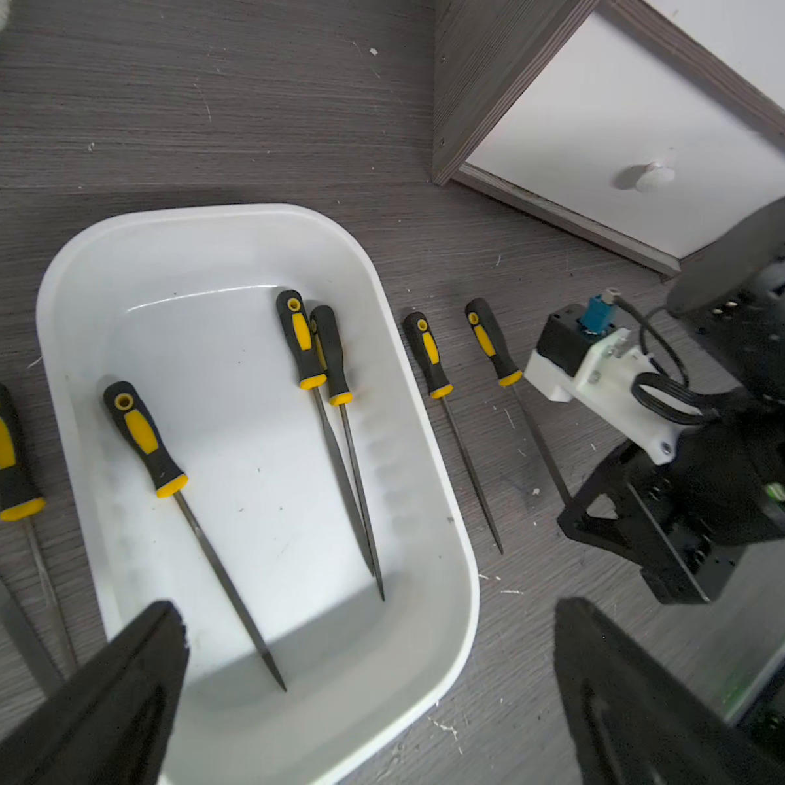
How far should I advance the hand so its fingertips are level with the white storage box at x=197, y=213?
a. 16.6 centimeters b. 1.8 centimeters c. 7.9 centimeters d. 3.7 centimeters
a. 16.6 centimeters
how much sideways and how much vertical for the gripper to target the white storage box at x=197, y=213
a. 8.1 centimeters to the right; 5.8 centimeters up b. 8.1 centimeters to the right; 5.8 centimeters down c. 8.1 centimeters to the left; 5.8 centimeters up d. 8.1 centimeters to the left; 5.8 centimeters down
c. 8.1 centimeters to the left; 5.8 centimeters up
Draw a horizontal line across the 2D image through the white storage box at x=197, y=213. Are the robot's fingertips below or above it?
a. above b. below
b. below
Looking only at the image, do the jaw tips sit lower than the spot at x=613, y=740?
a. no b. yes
a. no
